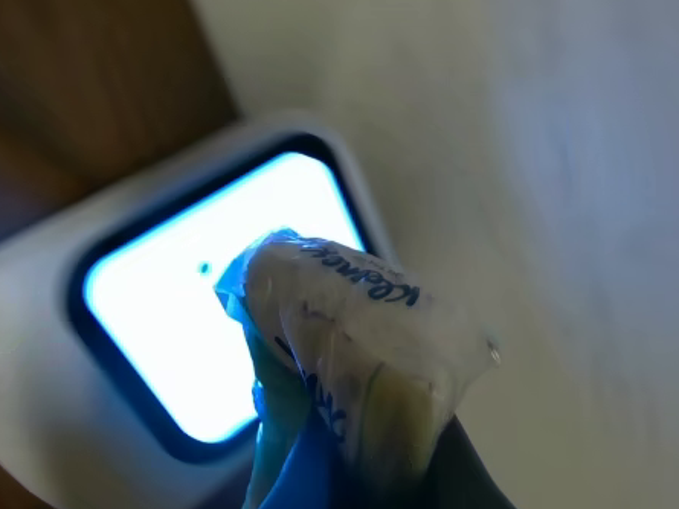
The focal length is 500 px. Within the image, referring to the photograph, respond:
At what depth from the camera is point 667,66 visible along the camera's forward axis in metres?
0.14

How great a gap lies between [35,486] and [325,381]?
12.6 cm

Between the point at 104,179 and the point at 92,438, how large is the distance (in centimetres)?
10.3

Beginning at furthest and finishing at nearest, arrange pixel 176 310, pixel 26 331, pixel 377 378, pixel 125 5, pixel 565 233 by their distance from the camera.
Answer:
pixel 125 5
pixel 565 233
pixel 176 310
pixel 26 331
pixel 377 378

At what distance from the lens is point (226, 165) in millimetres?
140

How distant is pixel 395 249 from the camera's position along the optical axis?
9.10 inches

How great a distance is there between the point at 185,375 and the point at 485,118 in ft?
0.44

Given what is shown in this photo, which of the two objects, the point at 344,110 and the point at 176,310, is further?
the point at 344,110

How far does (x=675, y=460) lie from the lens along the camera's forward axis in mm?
209

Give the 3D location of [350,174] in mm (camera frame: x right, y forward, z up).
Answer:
(4, 168, 27)

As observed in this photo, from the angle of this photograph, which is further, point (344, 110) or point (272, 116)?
point (272, 116)

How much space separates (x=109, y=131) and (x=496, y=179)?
151 mm

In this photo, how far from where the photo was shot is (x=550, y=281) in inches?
7.77

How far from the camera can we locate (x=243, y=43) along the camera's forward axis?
0.22m

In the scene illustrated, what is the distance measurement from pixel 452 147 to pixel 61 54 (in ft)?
0.49

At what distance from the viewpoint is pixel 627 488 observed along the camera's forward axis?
23.1cm

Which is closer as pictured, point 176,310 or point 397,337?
point 397,337

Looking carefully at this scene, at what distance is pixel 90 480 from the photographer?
5.45 inches

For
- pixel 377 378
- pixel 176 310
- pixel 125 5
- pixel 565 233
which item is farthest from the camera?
pixel 125 5

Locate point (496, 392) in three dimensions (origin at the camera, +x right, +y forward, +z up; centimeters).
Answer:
(8.0, 24.6, -7.0)

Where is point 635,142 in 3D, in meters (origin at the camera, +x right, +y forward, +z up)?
(0.096, 0.154, 0.036)

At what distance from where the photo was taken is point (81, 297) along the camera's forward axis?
124 mm

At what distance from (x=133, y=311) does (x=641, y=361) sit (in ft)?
0.62
